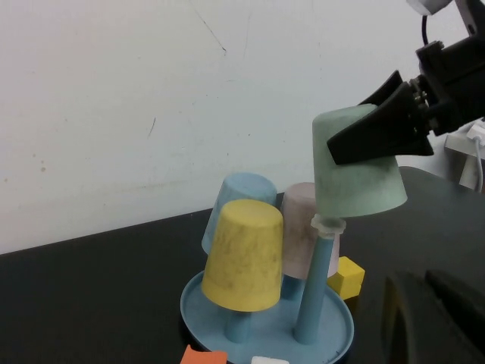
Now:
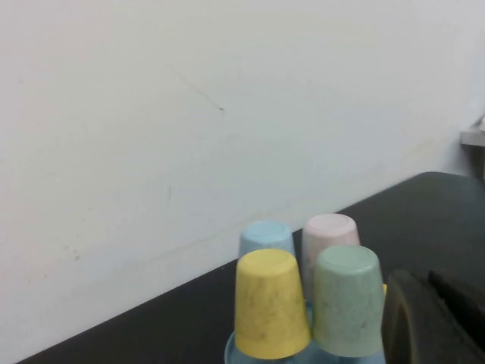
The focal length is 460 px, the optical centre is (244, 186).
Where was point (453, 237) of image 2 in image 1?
[423, 233]
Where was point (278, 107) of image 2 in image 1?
[284, 63]
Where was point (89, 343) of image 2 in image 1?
[39, 260]
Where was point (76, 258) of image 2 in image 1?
[42, 169]
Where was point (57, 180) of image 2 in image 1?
[37, 81]
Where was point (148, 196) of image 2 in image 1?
[131, 123]
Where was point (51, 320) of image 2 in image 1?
[2, 228]
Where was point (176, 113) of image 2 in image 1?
[179, 41]
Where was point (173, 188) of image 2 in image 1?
[158, 121]
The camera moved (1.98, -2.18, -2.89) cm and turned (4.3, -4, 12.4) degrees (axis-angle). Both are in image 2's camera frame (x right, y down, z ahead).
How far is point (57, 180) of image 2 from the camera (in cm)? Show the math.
In image 1: (37, 81)
Lens distortion: small
Without the rotation = (37, 81) rotated by (-4.3, 4, -12.4) degrees = (63, 160)
Parallax in y = 160 - 180 = -20 px
Pixels from centre = 160 - 186 = -26 px
Depth = (focal length * move down - pixels from centre * move ahead) / parallax = (460 * (-2.18) - (-26) * (-2.89)) / (-20) = (-1002.8 - 75.14) / (-20) = -1077.94 / (-20) = 53.9 cm
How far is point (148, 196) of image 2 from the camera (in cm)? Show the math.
In image 1: (131, 123)
Lens distortion: small
Without the rotation = (131, 123) rotated by (-4.3, 4, -12.4) degrees = (158, 180)
Parallax in y = 180 - 196 = -16 px
Pixels from centre = 180 - 186 = -6 px
Depth = (focal length * move down - pixels from centre * move ahead) / parallax = (460 * (-2.18) - (-6) * (-2.89)) / (-16) = (-1002.8 - 17.34) / (-16) = -1020.14 / (-16) = 63.8 cm
